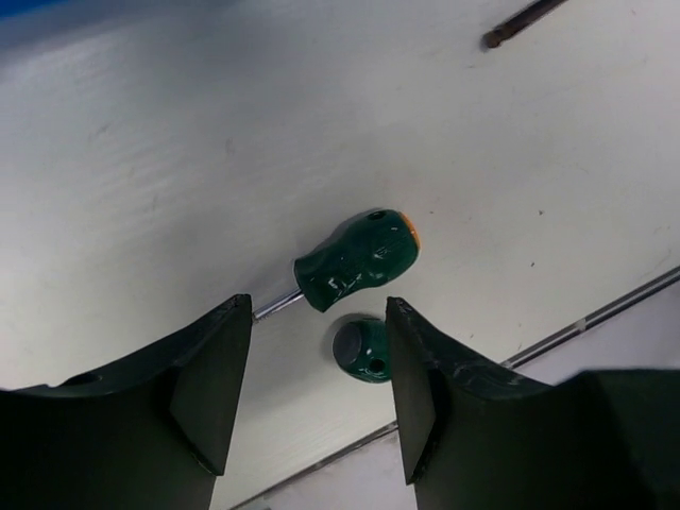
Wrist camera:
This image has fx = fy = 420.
**Give me the depth of the surface at [294, 80].**
7.1 inches.

**How far is the surface at [381, 271] from me, looking through this camera?**
7.7 inches.

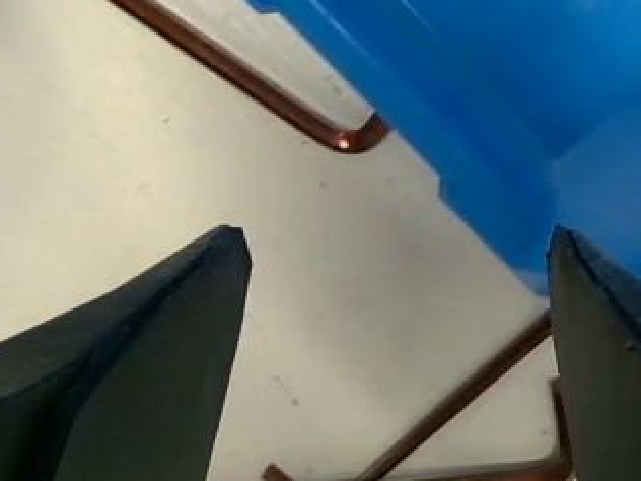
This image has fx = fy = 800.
**Give me the depth of the surface at [607, 59].**
9.4 inches.

**How far is the surface at [143, 404] from me, looking through this camera?**
4.1 inches.

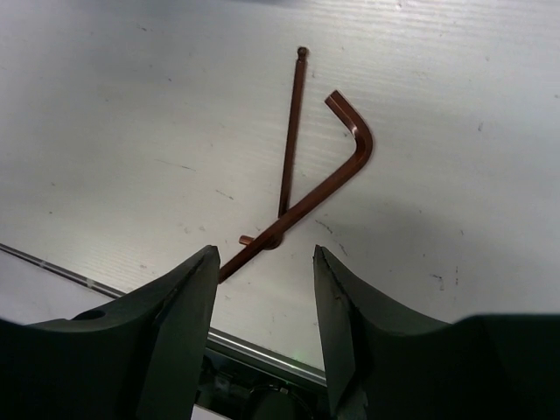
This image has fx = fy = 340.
**Give me the depth of the surface at [234, 94].**
8.9 inches.

**How far is the surface at [258, 53] from me, looking through this camera?**
8.3 inches.

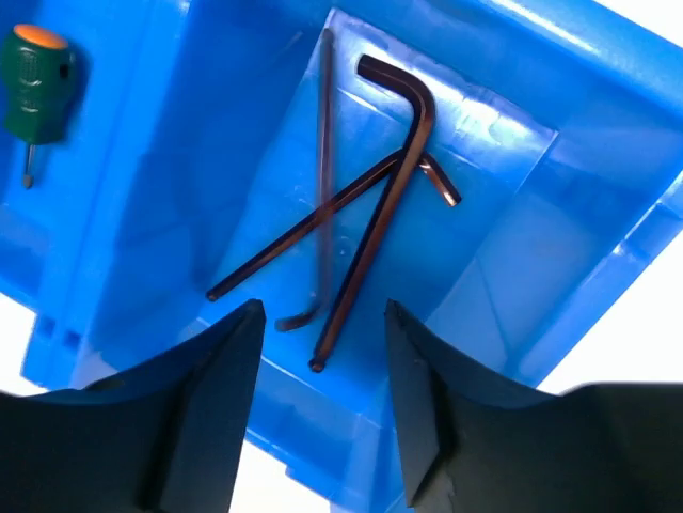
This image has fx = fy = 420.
**Give me the depth of the surface at [650, 44].**
4.1 inches.

**How far is the surface at [381, 437] from me, looking through this camera?**
9.0 inches.

